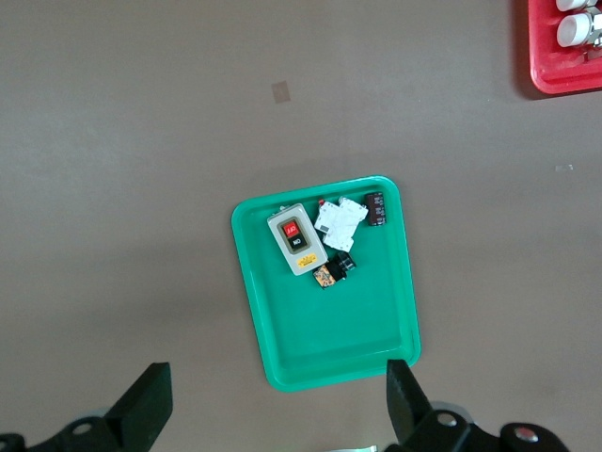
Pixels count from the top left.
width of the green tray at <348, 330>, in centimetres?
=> Best guess: 26.4 cm.
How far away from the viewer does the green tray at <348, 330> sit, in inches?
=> The depth is 24.7 in.
